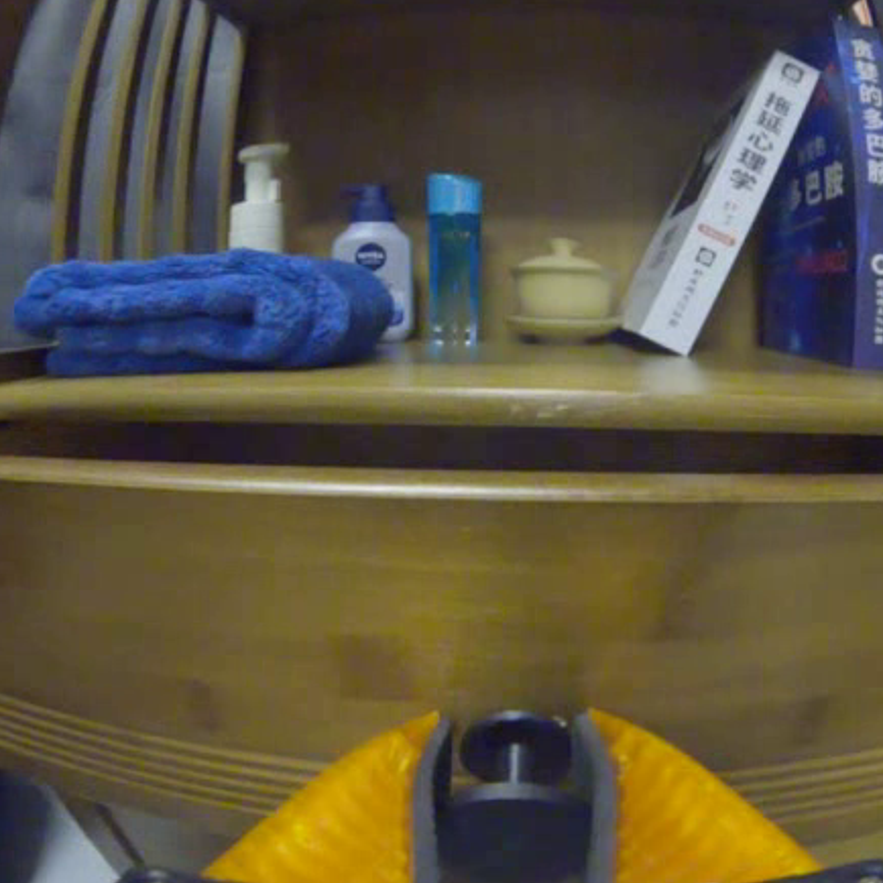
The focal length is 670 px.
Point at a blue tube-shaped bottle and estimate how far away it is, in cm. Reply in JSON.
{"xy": [452, 253], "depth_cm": 44.2}
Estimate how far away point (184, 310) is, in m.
0.256
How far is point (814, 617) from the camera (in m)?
0.148
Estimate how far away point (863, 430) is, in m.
0.215
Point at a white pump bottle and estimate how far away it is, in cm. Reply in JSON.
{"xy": [259, 200], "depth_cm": 44.1}
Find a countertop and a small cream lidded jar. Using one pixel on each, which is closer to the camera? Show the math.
Countertop: pixel (525, 393), depth: about 21.2 cm
Small cream lidded jar: pixel (562, 289), depth: about 42.6 cm
Compare the depths: 21.2 < 42.6
Closer: countertop
